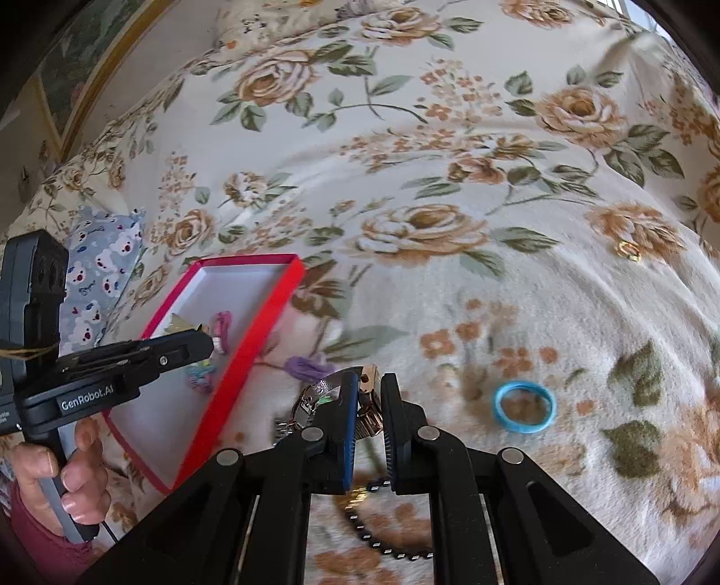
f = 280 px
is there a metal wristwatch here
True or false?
true
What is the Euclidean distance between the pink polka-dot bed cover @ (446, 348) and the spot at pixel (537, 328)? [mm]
no pink polka-dot bed cover in this image
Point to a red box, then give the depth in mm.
(252, 270), 349 millimeters
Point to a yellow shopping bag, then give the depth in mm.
not found
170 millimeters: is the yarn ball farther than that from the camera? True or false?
not in frame
